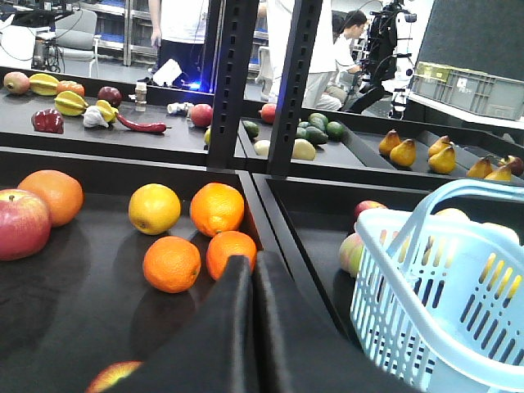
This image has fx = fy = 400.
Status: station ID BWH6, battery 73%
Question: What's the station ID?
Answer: The station ID is BWH6.

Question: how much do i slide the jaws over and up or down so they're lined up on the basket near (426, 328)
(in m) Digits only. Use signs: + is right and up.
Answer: +0.140, -0.160

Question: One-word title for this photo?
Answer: Produce

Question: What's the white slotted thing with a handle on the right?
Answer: A plastic basket

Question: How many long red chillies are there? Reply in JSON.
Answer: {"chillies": 1}

